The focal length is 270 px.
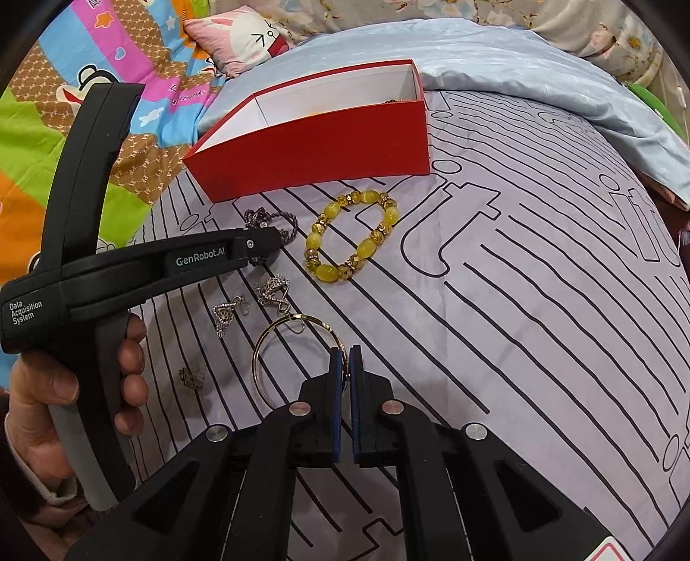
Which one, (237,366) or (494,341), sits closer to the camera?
(494,341)

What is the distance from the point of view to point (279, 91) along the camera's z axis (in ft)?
0.957

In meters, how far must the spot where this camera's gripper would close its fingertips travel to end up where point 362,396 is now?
0.043

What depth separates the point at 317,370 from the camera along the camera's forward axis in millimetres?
143

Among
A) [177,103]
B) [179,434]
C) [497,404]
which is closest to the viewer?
[497,404]

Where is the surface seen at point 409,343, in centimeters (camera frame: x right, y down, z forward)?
(3.3, 2.8, 13.8)

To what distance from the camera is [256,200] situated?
238mm

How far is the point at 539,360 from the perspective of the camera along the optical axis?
111mm

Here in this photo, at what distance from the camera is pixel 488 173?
18.4cm

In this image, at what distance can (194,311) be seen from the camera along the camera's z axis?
188mm

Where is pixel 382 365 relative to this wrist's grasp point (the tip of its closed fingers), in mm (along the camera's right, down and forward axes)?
(18, 3, 6)

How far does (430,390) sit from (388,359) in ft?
0.092

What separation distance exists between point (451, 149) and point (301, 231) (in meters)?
0.158

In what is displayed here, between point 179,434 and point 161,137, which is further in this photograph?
point 161,137

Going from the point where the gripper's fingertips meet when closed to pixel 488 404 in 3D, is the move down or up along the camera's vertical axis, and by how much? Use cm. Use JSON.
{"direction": "down", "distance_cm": 1.9}

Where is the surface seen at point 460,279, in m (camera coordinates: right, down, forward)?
(0.067, -0.006, 0.147)

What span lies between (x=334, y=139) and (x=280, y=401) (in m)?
0.186

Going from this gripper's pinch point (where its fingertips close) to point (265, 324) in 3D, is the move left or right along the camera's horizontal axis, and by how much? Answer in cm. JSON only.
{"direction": "left", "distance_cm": 5.4}

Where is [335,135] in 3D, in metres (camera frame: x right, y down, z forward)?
(-0.008, -0.118, 0.179)

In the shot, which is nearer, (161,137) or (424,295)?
(424,295)

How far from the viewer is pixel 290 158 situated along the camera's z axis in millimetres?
203

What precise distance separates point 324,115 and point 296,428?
0.629ft

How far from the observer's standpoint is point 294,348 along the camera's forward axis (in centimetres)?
15.3

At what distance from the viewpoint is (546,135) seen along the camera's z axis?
0.196 m

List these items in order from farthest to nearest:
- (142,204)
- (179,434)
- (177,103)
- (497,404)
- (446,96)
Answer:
(177,103)
(142,204)
(446,96)
(179,434)
(497,404)

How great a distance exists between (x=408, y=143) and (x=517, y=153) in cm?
11.6

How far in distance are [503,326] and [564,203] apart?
0.126 meters
